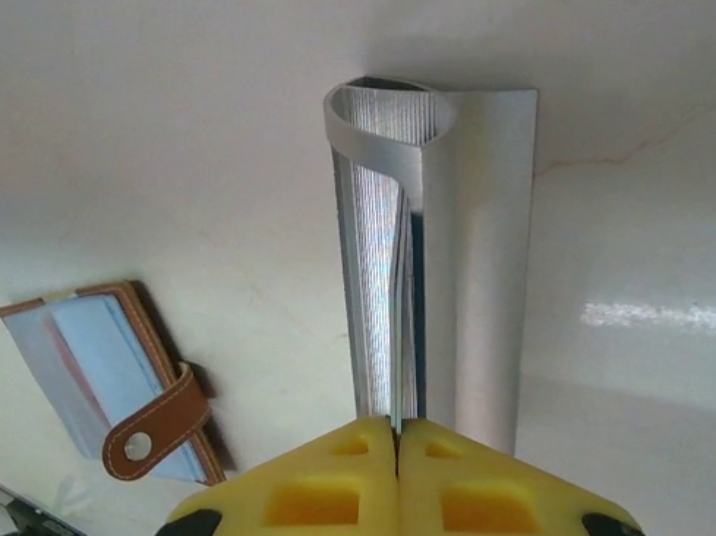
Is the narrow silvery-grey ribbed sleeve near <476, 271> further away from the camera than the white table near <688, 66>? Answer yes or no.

Yes.

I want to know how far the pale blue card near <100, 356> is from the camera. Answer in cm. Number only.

27.5

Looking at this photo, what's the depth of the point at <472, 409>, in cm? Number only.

14.3

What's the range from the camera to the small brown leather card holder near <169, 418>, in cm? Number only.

23.4

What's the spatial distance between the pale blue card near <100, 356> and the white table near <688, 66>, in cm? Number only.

26.4

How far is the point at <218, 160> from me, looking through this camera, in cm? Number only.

18.1

